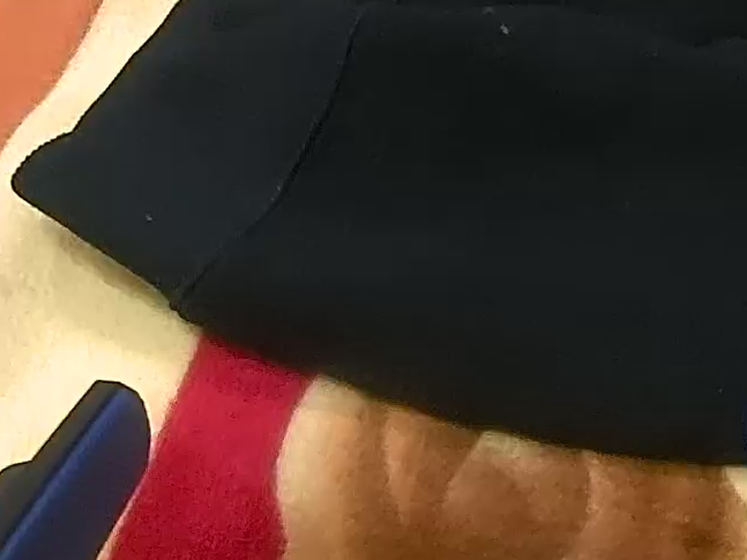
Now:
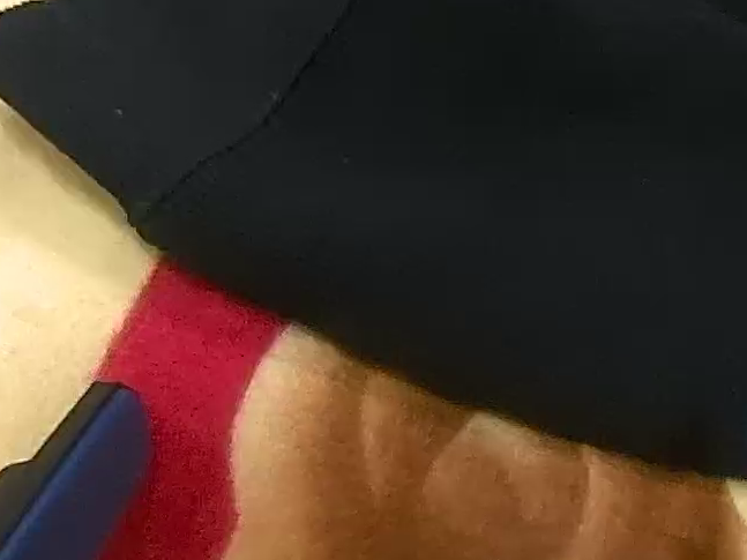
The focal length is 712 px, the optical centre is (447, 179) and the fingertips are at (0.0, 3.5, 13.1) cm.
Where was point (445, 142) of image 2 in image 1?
[431, 203]
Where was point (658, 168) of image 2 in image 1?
[628, 196]
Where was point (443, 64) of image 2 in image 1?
[422, 134]
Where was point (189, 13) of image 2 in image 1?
[197, 124]
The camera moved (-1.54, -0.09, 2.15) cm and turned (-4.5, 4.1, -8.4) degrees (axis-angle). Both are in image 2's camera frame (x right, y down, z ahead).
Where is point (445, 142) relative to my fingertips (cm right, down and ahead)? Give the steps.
Same point in image 1: (431, 203)
Lens distortion: small
Without the rotation = (431, 203) rotated by (4.5, -4.1, 8.4) degrees = (381, 141)
Shift in x = 381 - 445 = -64 px
Pixels from centre = 381 - 447 = -66 px
Depth = (focal length · move right - pixels from centre · move ahead) / shift = (712 · (-1.54) - (-66) · 2.15) / (-64) = (-1096.48 - (-141.9)) / (-64) = -954.58 / (-64) = 14.9 cm
Right of the camera = (x - centre x) · depth / focal length = (445 - 447) · 14.9 / 712 = 0.0 cm
Down from the camera = (y - centre y) · depth / focal length = (142 - 179) · 14.9 / 712 = -0.8 cm
From the fingertips = (right, down, depth) - fingertips = (0.0, -0.8, 14.9) - (0.0, 3.5, 13.1) = (0.0, -4.3, 1.8) cm
Between the fingers? no
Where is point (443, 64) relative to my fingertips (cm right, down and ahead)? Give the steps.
Same point in image 1: (422, 134)
Lens distortion: small
Without the rotation = (422, 134) rotated by (4.5, -4.1, 8.4) degrees = (382, 70)
Shift in x = 382 - 443 = -61 px
Pixels from centre = 382 - 447 = -65 px
Depth = (focal length · move right - pixels from centre · move ahead) / shift = (712 · (-1.54) - (-65) · 2.15) / (-61) = (-1096.48 - (-139.75)) / (-61) = -956.73 / (-61) = 15.7 cm
Right of the camera = (x - centre x) · depth / focal length = (443 - 447) · 15.7 / 712 = -0.1 cm
Down from the camera = (y - centre y) · depth / focal length = (64 - 179) · 15.7 / 712 = -2.5 cm
From the fingertips = (right, down, depth) - fingertips = (-0.1, -2.5, 15.7) - (0.0, 3.5, 13.1) = (-0.1, -6.0, 2.6) cm
Between the fingers? no
